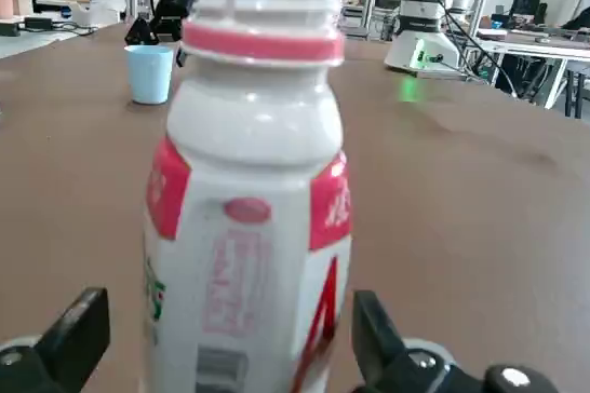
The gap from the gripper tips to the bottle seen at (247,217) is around 7.1 centimetres.
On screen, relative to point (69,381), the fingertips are higher.
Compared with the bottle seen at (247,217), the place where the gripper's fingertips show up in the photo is lower.
